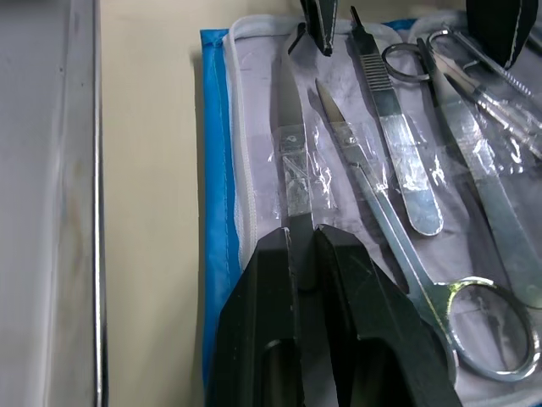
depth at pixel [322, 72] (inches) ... 5.5
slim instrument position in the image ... [287, 127]
